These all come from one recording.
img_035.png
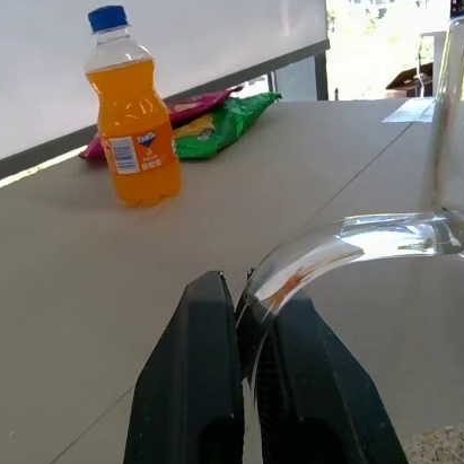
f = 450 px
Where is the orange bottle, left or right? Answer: left
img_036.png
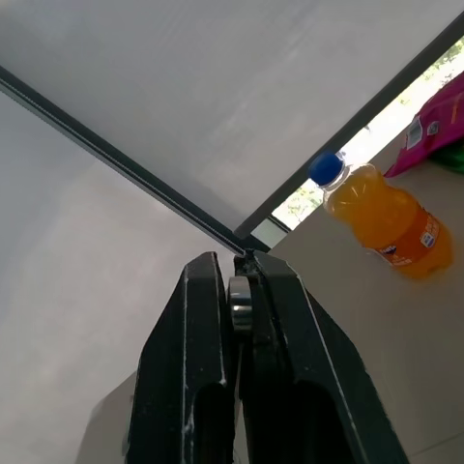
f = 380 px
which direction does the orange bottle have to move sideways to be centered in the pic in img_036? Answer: left
